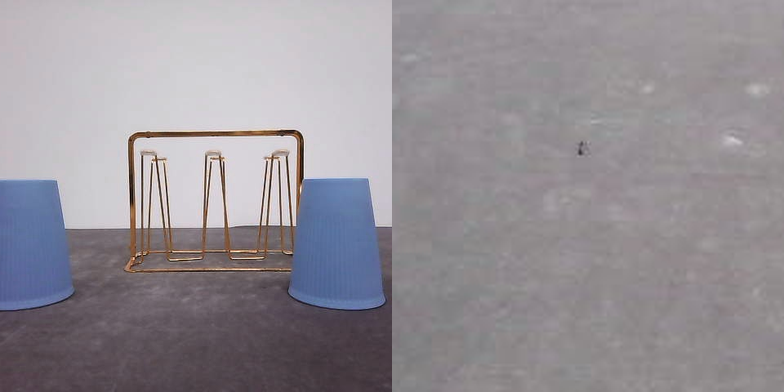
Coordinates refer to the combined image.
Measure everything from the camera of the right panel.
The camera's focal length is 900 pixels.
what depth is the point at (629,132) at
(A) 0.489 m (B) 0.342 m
A
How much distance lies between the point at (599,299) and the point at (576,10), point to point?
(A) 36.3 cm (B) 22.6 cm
A
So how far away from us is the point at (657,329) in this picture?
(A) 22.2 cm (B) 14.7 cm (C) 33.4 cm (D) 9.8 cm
C
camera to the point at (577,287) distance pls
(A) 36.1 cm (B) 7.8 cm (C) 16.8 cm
A
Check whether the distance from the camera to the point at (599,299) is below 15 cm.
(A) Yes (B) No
B
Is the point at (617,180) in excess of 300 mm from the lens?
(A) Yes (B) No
A
